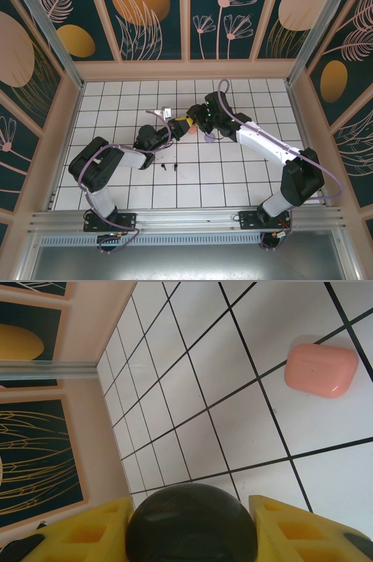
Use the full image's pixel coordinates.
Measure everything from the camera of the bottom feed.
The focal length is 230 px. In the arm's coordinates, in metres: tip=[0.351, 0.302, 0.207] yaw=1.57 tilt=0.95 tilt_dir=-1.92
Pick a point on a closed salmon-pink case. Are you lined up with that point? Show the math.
Closed salmon-pink case: pixel (321, 371)
Where the gripper would land if lowered straight down: (359, 436)
Offset right in the picture ≈ -0.027 m
Offset up in the picture ≈ 0.059 m
Picture right, in the arm's axes = (cos(yaw), sin(yaw)) = (cos(1.57), sin(1.57)) = (0.001, 1.000)
Picture up, in the arm's axes = (-sin(yaw), cos(yaw)) = (-1.000, 0.001)
Move = offset right × picture right + offset up × picture up = -0.027 × (0.001, 1.000) + 0.059 × (-1.000, 0.001) = (-0.059, -0.027) m
Target = tip + move = (0.351, 0.302) + (-0.059, -0.027) = (0.292, 0.275) m
Length of the move = √((-0.059)² + (-0.027)²) = 0.065 m
Lined up (within 0.02 m)? 0.065 ≥ 0.02, so no
